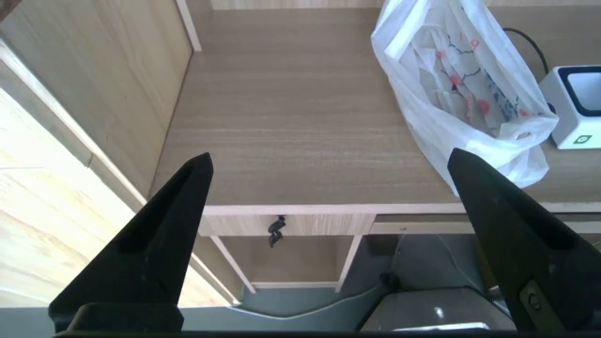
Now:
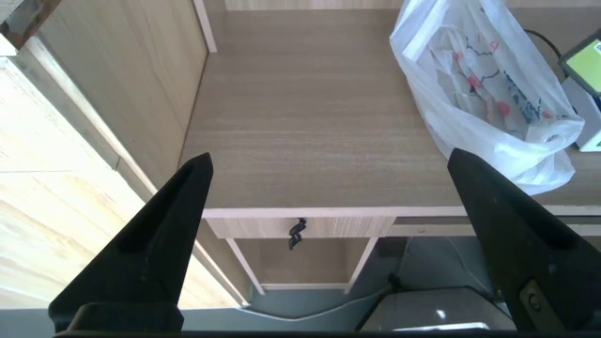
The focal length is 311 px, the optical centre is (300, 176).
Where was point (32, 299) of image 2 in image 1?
[23, 298]
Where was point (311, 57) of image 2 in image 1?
[295, 56]
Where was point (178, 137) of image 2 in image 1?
[159, 135]
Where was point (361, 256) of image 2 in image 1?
[347, 254]
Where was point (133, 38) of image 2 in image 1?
[107, 37]
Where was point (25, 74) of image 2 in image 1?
out of view
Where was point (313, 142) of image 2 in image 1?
[293, 140]
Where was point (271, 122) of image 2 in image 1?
[253, 120]
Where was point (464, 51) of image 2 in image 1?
[446, 49]
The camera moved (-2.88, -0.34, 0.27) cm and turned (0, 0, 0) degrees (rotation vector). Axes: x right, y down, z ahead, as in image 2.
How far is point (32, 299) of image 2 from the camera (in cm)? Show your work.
In image 1: (23, 298)
Lens distortion: small
With the camera's turn undone = (23, 298) rotated by (0, 0, 0) degrees = (23, 298)
Shift in x = 23 - 32 = -9 px, too small to triangulate
Depth ≈ 81.3 cm
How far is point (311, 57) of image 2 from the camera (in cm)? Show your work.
In image 1: (295, 56)
Lens distortion: small
With the camera's turn undone = (295, 56) rotated by (0, 0, 0) degrees = (295, 56)
Shift in x = 295 - 311 = -16 px
Pixels from centre = 295 - 300 = -5 px
Depth = (focal length * move right - pixels from centre * move ahead) / shift = (311 * (-2.88) - (-5) * 0.27) / (-16) = (-895.68 - (-1.35)) / (-16) = -894.33 / (-16) = 55.9 cm
